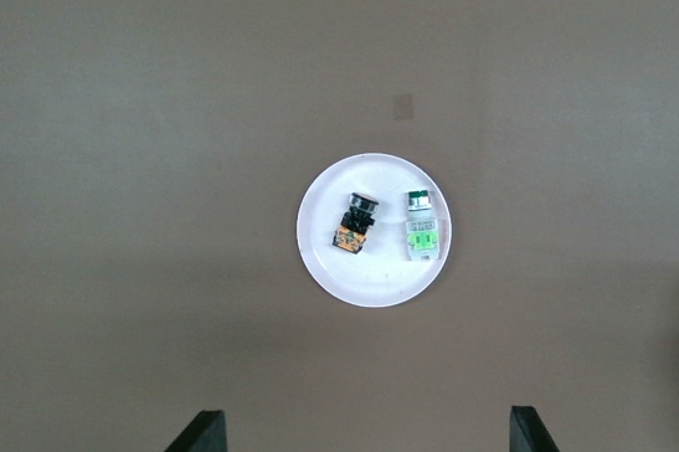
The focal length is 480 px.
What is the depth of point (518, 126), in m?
0.57
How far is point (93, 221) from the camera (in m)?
0.59
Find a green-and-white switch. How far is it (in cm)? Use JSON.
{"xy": [422, 226], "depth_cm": 56.0}
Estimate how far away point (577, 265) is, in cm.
58.8
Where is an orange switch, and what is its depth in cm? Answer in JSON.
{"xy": [355, 221], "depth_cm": 56.2}
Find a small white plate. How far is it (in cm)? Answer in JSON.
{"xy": [373, 284], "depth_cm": 59.9}
